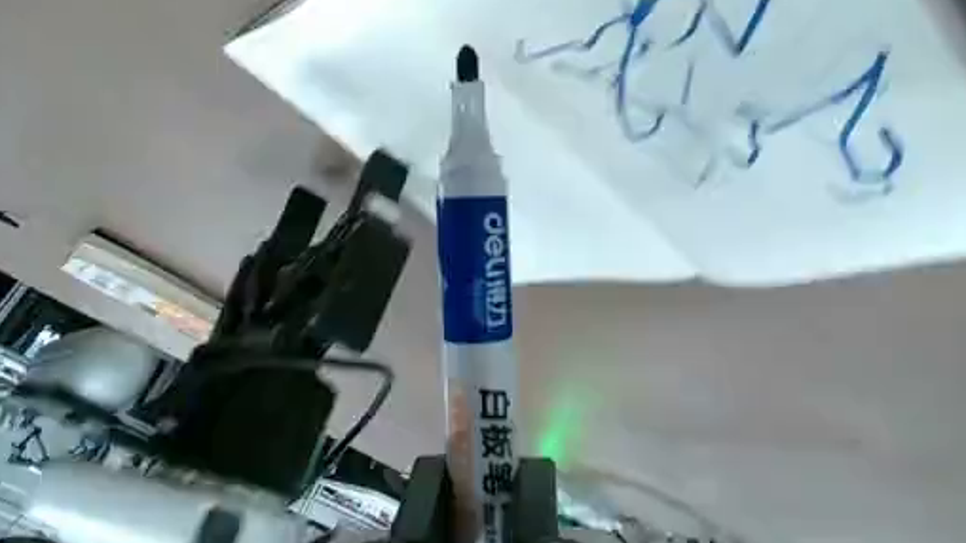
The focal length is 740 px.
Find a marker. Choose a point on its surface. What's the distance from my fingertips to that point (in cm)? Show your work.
Where the fingertips would meet: pixel (489, 486), depth ≈ 15.6 cm
Marker: pixel (475, 245), depth ≈ 14.0 cm
Forward = object depth - fingertip depth = 14.0 - 15.6 = -1.6 cm
Right of the fingertips ≈ -0.2 cm
Down from the fingertips ≈ -5.1 cm
Total distance = sqrt(forward^2 + right^2 + down^2) = sqrt((-1.6)^2 + (-0.2)^2 + (-5.1)^2) = 5.3 cm
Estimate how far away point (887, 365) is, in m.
0.37
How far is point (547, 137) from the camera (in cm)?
30.1
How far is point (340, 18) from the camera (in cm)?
28.4
